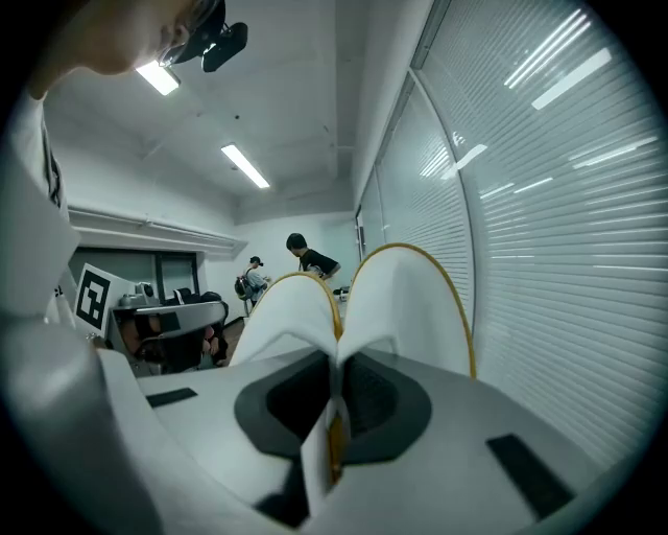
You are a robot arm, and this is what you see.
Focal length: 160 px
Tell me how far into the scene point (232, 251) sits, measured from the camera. 340.8 centimeters.
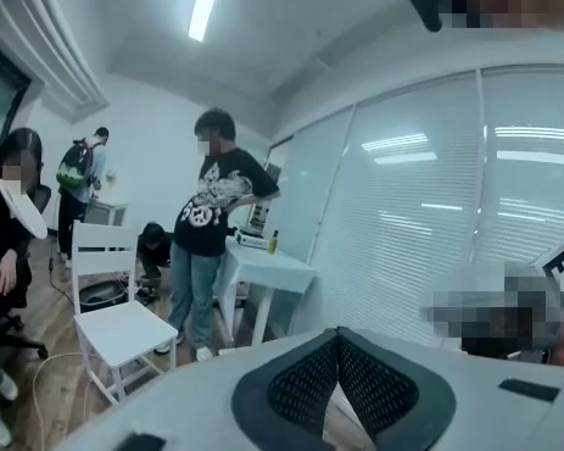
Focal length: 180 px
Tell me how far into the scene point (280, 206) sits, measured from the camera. 215.3 centimeters.
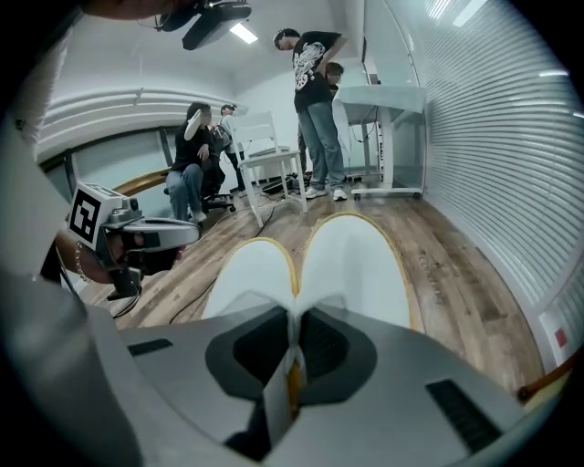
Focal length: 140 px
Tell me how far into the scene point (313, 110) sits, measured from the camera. 80.5 centimeters.
